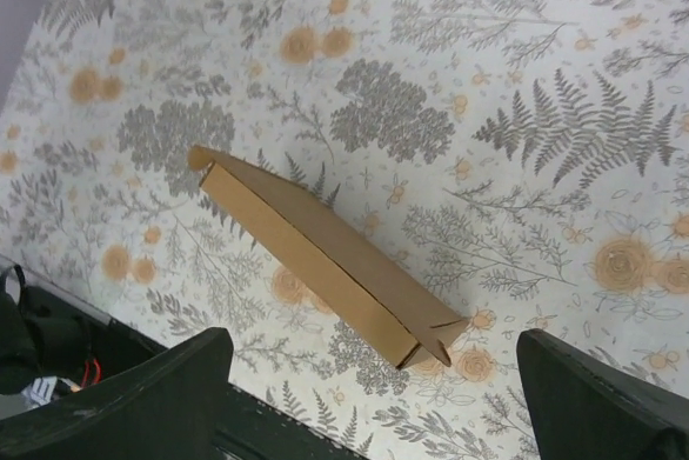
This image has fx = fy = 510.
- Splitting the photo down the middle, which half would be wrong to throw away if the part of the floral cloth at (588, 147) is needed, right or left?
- right
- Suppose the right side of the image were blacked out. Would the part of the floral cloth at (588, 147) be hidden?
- yes
